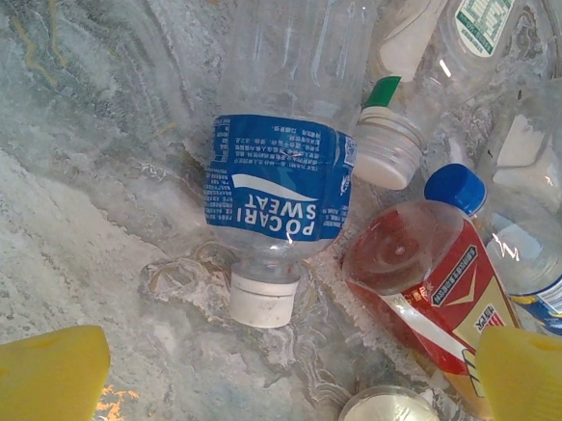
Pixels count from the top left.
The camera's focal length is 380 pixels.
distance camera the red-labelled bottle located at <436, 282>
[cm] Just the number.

18.0

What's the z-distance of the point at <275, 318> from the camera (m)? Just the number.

0.167

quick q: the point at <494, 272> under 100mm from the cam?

no

